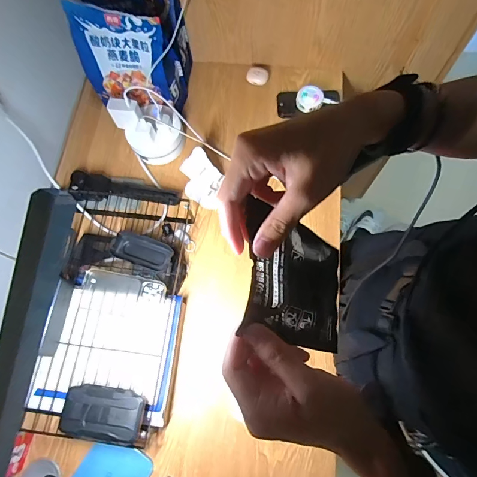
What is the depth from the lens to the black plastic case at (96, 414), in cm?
54.1
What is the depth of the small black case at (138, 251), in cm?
62.0
